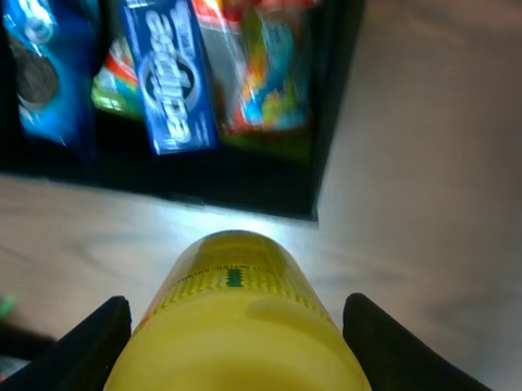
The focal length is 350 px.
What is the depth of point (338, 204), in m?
0.266
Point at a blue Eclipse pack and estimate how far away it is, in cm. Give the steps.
Location: (161, 26)
Endpoints: (139, 81), (205, 65)
Apparent span = √((205 - 139)² + (81 - 65)²) = 68 px
Real span ≈ 3.5 cm
Distance = focal length · real span / apparent span = 350 · 3.5 / 68 = 18.0 cm
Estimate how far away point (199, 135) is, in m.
0.191
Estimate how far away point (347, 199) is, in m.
0.262
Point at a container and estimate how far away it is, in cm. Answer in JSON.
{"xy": [238, 332], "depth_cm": 6.5}
